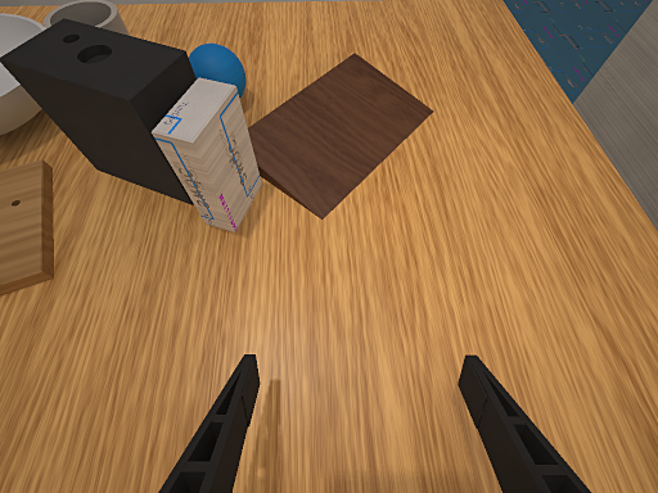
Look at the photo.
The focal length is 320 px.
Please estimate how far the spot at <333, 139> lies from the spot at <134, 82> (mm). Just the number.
124
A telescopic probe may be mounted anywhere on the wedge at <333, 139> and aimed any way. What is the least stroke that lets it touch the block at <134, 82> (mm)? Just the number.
6
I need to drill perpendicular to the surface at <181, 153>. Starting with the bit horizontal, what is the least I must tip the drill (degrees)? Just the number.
0
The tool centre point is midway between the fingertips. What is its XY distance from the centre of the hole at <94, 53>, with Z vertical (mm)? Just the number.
189
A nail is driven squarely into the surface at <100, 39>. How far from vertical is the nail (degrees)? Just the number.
1
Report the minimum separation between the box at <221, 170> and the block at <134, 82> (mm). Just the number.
13
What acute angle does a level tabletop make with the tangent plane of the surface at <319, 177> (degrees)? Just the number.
11
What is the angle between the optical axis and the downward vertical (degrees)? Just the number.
29
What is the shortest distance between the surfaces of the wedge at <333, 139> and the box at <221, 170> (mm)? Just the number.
4
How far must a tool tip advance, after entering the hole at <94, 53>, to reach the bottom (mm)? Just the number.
5
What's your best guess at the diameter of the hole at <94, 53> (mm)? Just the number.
16
